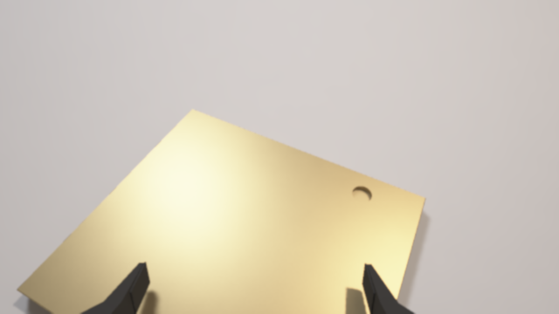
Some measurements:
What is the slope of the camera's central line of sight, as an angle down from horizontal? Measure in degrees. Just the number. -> 50
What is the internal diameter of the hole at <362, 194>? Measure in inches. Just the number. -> 0.4
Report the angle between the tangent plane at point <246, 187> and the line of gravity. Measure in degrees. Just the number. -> 90
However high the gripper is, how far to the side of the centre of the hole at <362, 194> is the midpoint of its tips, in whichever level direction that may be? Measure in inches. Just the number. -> 2.9
